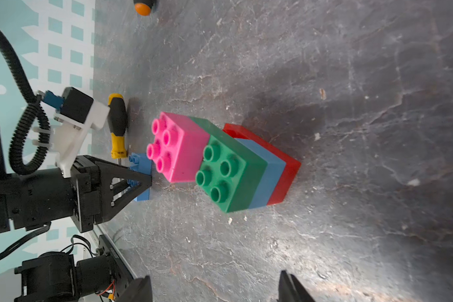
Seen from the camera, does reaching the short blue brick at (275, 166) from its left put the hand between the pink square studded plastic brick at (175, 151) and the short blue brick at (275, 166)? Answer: Yes.
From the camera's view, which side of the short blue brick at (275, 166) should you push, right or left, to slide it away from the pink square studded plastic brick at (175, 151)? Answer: Left.
